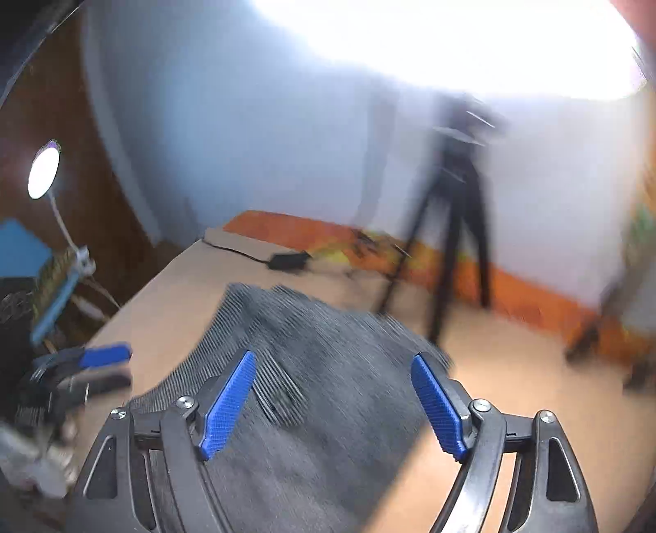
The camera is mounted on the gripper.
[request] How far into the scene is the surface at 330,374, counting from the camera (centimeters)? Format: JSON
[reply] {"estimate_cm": 17}
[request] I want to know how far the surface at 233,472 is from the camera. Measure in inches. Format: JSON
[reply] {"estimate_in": 5}
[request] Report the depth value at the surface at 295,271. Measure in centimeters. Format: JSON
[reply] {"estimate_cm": 30}
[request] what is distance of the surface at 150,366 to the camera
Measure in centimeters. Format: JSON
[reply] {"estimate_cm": 22}
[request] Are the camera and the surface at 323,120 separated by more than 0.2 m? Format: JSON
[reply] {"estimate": true}
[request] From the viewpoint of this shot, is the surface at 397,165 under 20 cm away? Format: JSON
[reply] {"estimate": false}
